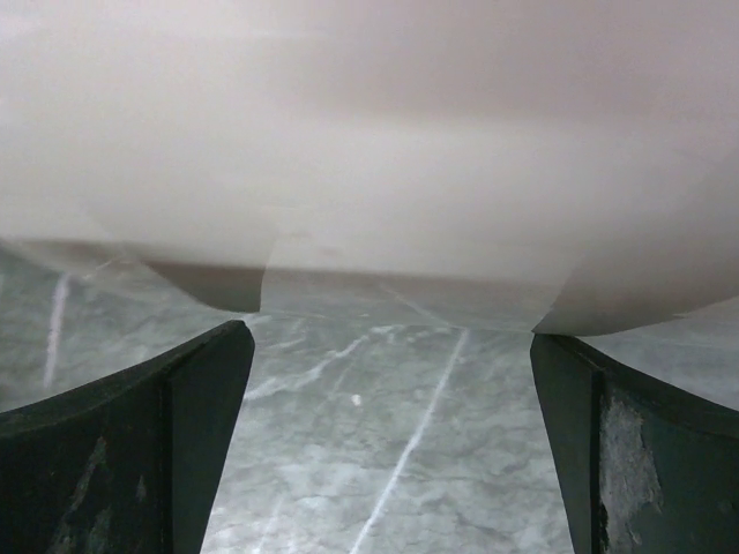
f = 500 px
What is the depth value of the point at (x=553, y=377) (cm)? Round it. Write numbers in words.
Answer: twelve centimetres
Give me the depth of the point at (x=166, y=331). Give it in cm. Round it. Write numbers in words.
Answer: twenty-six centimetres
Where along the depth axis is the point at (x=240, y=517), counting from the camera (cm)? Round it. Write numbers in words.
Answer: twenty-five centimetres
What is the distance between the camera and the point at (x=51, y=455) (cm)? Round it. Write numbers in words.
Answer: seven centimetres
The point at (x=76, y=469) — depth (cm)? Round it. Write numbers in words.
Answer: eight centimetres
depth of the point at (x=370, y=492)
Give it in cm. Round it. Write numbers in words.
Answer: twenty-four centimetres
